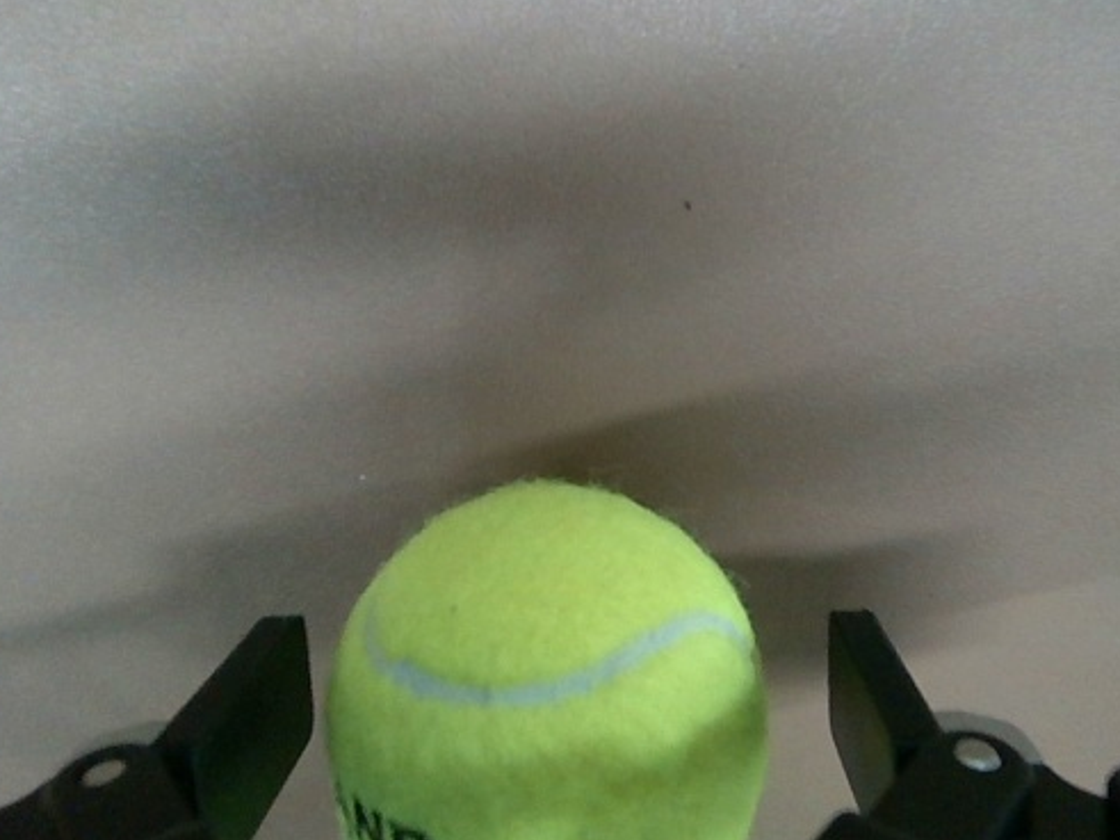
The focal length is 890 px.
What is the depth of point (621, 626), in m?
0.117
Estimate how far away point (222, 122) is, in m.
0.139
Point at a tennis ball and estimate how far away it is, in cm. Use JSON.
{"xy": [548, 688], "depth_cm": 11.2}
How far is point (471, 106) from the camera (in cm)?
13.8
